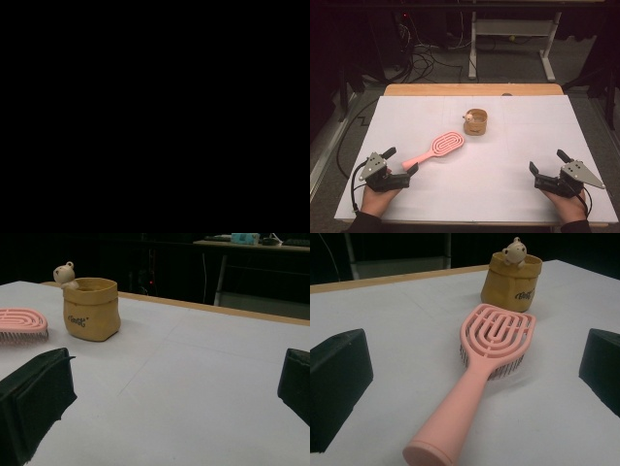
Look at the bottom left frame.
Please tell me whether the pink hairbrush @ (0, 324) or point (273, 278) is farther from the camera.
point (273, 278)
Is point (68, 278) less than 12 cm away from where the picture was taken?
no
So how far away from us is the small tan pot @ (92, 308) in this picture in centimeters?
28.5
